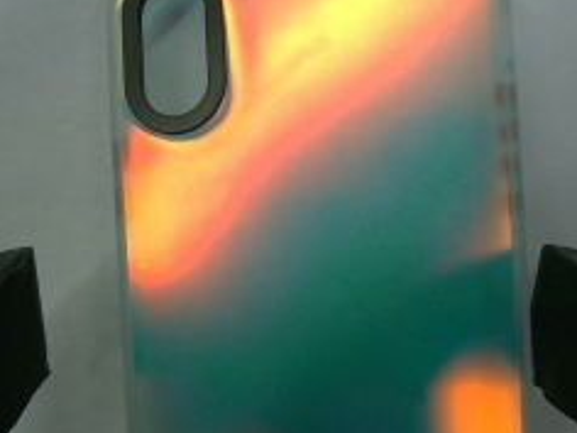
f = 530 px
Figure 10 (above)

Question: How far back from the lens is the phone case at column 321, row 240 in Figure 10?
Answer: 106 millimeters

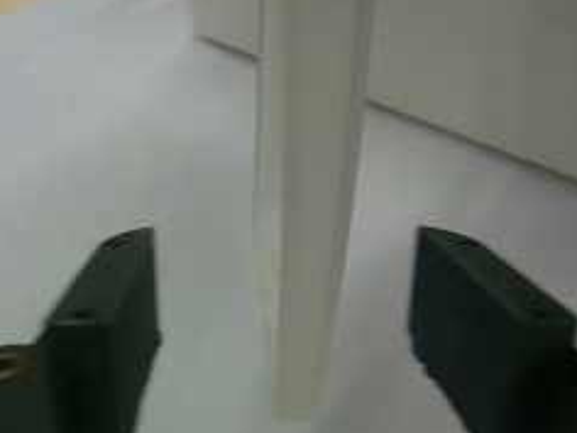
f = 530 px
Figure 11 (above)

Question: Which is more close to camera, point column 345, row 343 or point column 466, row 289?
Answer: point column 466, row 289

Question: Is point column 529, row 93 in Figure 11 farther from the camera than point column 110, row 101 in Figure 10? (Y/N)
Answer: Y

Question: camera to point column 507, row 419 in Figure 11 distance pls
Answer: 77 millimeters

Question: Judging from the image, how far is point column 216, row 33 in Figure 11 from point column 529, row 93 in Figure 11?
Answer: 184 millimeters

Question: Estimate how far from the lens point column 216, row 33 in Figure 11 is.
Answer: 331 millimeters

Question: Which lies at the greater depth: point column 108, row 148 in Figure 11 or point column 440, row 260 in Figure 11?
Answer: point column 108, row 148 in Figure 11

